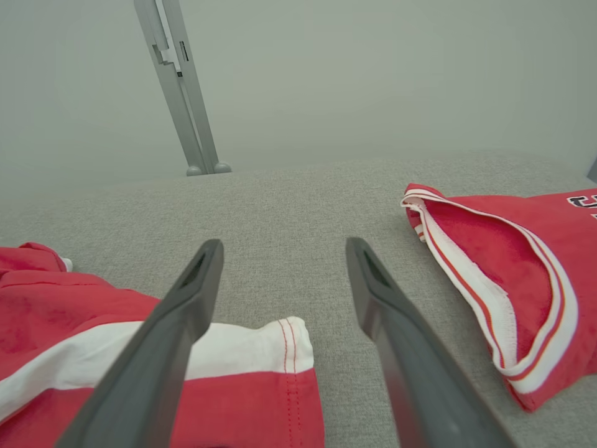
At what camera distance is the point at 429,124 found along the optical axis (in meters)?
0.707

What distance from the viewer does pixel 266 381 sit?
0.524ft

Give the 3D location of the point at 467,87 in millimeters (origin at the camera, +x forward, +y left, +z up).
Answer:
(661, -351, 286)

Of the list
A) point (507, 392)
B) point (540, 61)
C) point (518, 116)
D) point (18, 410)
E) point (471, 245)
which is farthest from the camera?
point (518, 116)

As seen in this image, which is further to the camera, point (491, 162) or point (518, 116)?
point (518, 116)

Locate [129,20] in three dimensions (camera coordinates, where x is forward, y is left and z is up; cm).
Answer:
(53.7, 31.8, 38.4)

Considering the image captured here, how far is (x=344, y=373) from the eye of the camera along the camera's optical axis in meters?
0.200

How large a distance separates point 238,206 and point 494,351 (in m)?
0.263

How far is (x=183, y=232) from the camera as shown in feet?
1.033

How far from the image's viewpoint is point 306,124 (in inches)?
27.08

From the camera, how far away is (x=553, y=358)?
0.595 feet

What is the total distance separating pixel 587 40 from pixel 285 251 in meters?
0.776

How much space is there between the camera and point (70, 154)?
689mm

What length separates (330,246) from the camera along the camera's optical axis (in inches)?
11.30

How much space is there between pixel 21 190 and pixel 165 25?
0.595 m

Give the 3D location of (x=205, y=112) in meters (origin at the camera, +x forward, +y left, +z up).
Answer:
(0.657, 0.207, 0.247)

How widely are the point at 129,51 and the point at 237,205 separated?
0.471 m

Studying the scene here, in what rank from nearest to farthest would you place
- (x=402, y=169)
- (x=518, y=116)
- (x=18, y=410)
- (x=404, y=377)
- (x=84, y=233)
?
(x=404, y=377), (x=18, y=410), (x=84, y=233), (x=402, y=169), (x=518, y=116)

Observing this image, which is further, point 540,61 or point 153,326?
point 540,61

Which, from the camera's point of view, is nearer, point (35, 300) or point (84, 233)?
point (35, 300)

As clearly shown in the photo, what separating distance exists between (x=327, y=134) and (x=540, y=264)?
0.545 metres

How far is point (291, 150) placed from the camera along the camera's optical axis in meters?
0.723
